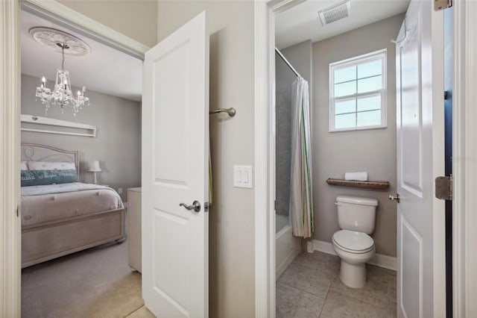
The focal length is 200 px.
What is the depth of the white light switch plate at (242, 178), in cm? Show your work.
Endpoints: (242, 165), (242, 188)
Real size ≈ 13.4 cm
Apparent size = 188 − 165 = 23 px
Depth = focal length × real size / apparent size = 200 × 13.4 / 23 = 116.5 cm
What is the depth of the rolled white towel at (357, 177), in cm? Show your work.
Endpoints: (344, 176), (367, 176)
Real size ≈ 26.9 cm
Apparent size = 367 − 344 = 23 px
Depth = focal length × real size / apparent size = 200 × 26.9 / 23 = 233.9 cm
